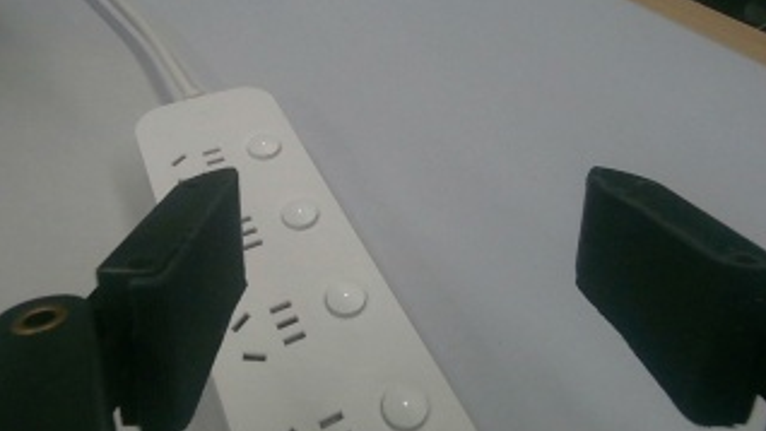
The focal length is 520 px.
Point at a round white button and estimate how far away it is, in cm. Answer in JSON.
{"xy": [405, 403], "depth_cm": 16.3}
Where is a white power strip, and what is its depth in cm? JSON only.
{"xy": [331, 386], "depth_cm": 16.6}
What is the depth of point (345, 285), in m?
0.191
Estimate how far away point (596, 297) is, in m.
0.094
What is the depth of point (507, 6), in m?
0.398
